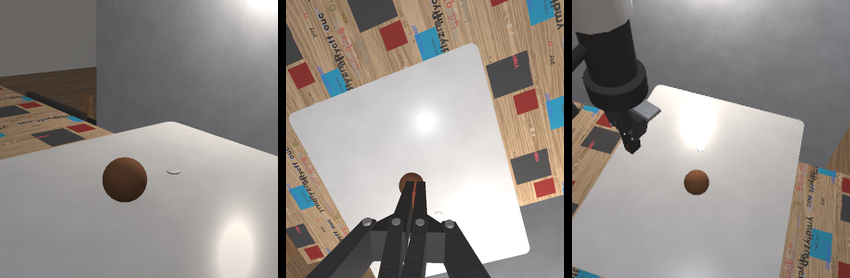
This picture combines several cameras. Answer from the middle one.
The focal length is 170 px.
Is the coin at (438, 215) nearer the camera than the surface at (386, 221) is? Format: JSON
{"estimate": false}

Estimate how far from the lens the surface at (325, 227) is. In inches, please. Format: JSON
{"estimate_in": 18.4}

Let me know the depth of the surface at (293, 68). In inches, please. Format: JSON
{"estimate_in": 14.4}

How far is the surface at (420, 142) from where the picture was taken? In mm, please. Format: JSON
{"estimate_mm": 395}

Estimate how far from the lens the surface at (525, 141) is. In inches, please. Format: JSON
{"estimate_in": 15.2}

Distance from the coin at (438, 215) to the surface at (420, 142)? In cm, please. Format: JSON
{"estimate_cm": 19.7}

